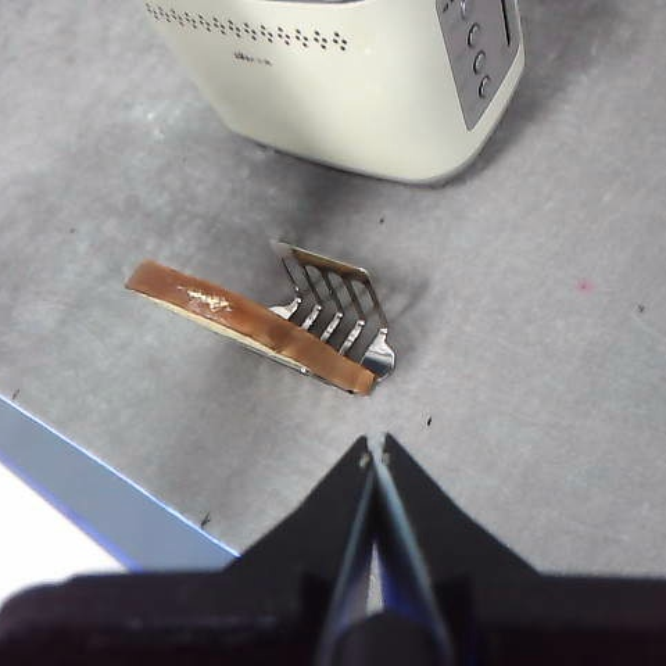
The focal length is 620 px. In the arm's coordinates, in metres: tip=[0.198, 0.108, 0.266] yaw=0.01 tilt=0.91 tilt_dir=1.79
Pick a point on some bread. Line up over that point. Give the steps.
Bread: pixel (243, 319)
Spot straight below the gripper: (495, 609)
Offset right in the image ≈ -0.098 m
Offset up in the image ≈ 0.118 m
Image right, in the arm's axes = (cos(yaw), sin(yaw)) = (cos(0.01), sin(0.01)) = (1.000, 0.010)
Image up, in the arm's axes = (-sin(yaw), cos(yaw)) = (-0.010, 1.000)
Move = offset right × image right + offset up × image up = -0.098 × (1.000, 0.010) + 0.118 × (-0.010, 1.000) = (-0.099, 0.117) m
Goal = tip + move = (0.198, 0.108) + (-0.099, 0.117) = (0.099, 0.225) m
Length of the move = √((-0.099)² + 0.117²) = 0.153 m
Already lined up (within 0.02 m)? 0.153 ≥ 0.02, so no
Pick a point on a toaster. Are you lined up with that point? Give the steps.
Toaster: pixel (339, 77)
Spot straight below the gripper: (495, 609)
Offset right in the image ≈ -0.056 m
Offset up in the image ≈ 0.284 m
Image right, in the arm's axes = (cos(yaw), sin(yaw)) = (cos(0.01), sin(0.01)) = (1.000, 0.010)
Image up, in the arm's axes = (-sin(yaw), cos(yaw)) = (-0.010, 1.000)
Move = offset right × image right + offset up × image up = -0.056 × (1.000, 0.010) + 0.284 × (-0.010, 1.000) = (-0.059, 0.283) m
Goal = tip + move = (0.198, 0.108) + (-0.059, 0.283) = (0.139, 0.391) m
Length of the move = √((-0.059)² + 0.283²) = 0.289 m
Lined up (within 0.02 m)? 0.289 ≥ 0.02, so no
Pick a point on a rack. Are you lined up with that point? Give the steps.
Rack: pixel (339, 312)
Spot straight below the gripper: (495, 609)
Offset right in the image ≈ -0.092 m
Offset up in the image ≈ 0.195 m
Image right, in the arm's axes = (cos(yaw), sin(yaw)) = (cos(0.01), sin(0.01)) = (1.000, 0.010)
Image up, in the arm's axes = (-sin(yaw), cos(yaw)) = (-0.010, 1.000)
Move = offset right × image right + offset up × image up = -0.092 × (1.000, 0.010) + 0.195 × (-0.010, 1.000) = (-0.094, 0.194) m
Goal = tip + move = (0.198, 0.108) + (-0.094, 0.194) = (0.104, 0.302) m
Length of the move = √((-0.094)² + 0.194²) = 0.216 m
Lined up (within 0.02 m)? 0.216 ≥ 0.02, so no
